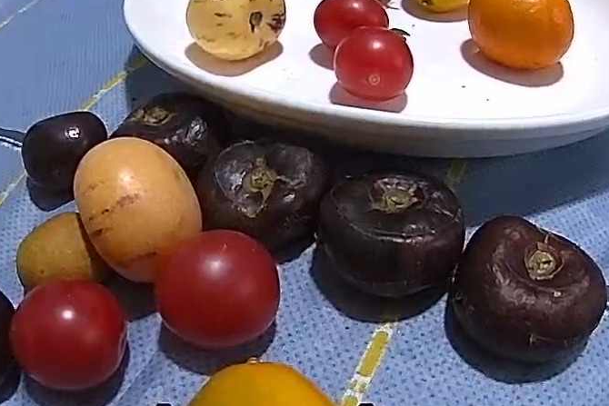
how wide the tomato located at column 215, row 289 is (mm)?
31 mm
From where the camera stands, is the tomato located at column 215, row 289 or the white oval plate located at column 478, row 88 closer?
the tomato
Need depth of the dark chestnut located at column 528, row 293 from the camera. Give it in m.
0.128 m
